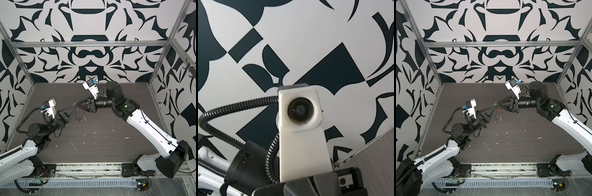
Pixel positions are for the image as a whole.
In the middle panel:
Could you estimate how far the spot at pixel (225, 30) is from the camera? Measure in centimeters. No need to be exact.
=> 61 cm
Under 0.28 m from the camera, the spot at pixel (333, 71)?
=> no
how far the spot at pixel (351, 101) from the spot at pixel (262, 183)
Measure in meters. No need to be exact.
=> 0.50 m
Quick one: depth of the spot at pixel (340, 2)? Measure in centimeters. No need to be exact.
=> 59 cm
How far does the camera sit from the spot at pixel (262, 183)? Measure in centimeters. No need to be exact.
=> 25 cm
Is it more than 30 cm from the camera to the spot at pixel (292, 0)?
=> yes
